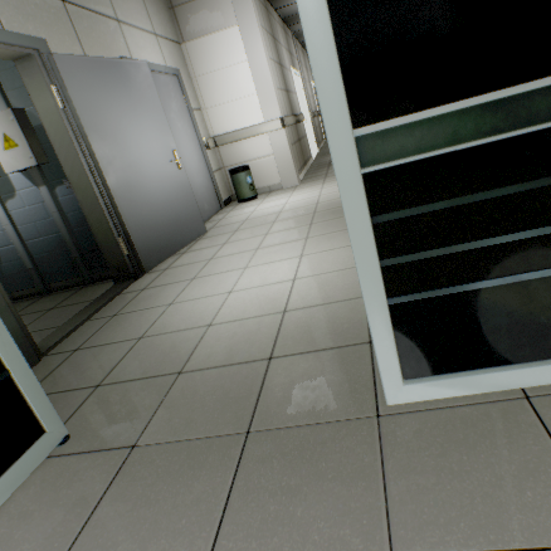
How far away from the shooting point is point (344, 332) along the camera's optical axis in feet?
6.66

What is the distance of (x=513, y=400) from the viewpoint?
1304mm

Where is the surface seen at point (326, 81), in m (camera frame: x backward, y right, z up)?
(-1.09, 0.14, 0.53)

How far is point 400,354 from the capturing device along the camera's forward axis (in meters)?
1.40

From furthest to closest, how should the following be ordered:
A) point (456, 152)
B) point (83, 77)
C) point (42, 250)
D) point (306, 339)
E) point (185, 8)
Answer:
point (185, 8) > point (42, 250) > point (83, 77) > point (306, 339) > point (456, 152)

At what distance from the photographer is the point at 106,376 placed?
7.68ft

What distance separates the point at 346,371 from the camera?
1723 mm

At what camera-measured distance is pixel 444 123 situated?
109 centimetres

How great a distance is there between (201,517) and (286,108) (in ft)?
24.5

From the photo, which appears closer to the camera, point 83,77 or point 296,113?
point 83,77

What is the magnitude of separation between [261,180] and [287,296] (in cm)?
491

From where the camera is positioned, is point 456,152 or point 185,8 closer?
point 456,152

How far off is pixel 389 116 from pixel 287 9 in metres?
9.54

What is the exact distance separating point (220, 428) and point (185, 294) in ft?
5.85

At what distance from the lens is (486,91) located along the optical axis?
1.05 metres

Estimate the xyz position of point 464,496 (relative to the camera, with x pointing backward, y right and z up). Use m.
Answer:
(-1.06, 0.52, -0.60)

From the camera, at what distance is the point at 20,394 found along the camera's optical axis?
174cm

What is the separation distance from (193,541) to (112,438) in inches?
29.6

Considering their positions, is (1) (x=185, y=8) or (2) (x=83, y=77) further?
(1) (x=185, y=8)

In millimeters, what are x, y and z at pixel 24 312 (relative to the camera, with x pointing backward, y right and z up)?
(-4166, -2488, -372)

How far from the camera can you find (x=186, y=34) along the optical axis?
6.52 metres

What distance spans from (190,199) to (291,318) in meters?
3.12

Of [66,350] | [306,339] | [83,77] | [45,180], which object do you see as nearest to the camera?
[306,339]
